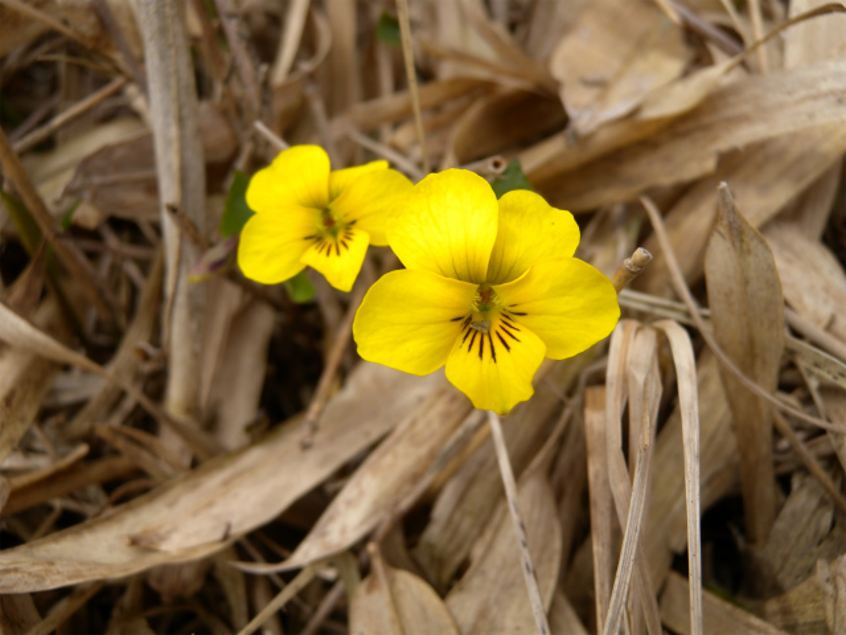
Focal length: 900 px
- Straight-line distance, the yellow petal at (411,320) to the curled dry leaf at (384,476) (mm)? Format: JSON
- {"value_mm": 25}
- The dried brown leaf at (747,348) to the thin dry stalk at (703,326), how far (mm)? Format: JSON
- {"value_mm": 4}
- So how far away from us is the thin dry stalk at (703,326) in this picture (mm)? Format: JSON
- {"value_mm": 80}
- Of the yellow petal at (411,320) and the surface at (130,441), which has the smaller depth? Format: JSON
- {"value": "yellow petal at (411,320)"}
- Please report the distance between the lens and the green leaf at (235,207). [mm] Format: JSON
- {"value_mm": 83}
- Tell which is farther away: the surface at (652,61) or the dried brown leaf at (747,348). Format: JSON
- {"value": "surface at (652,61)"}
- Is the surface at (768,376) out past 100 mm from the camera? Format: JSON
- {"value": false}
